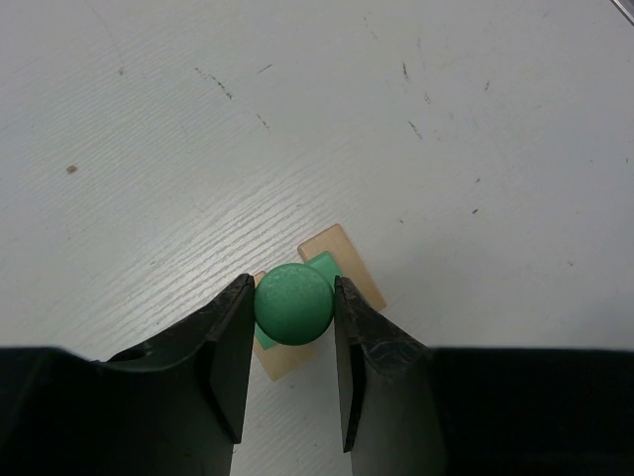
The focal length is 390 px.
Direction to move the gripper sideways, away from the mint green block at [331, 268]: left.
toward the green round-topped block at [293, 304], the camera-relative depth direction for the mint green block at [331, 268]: closer
